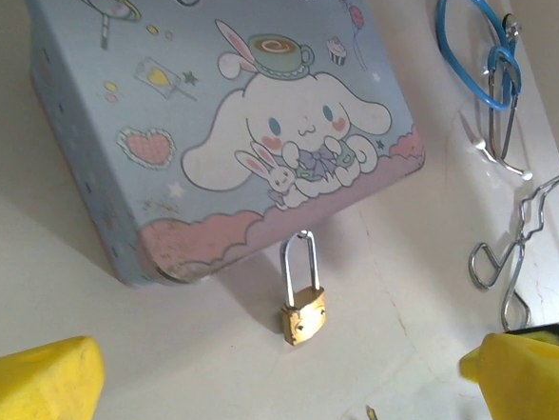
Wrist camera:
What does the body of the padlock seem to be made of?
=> It seems to be made of brass-coloured metal.
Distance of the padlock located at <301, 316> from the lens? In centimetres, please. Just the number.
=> 21.5
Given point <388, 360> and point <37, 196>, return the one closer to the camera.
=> point <37, 196>
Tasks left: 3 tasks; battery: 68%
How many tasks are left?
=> There are 3 tasks left.
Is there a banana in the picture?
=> No, there isn't.
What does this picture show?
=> A blue and pink box with a cartoon character on it sits on a pale surface beside a padlock, with some metal and blue items to the right and yellow gripper tips at the lower edges.
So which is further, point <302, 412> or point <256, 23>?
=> point <302, 412>
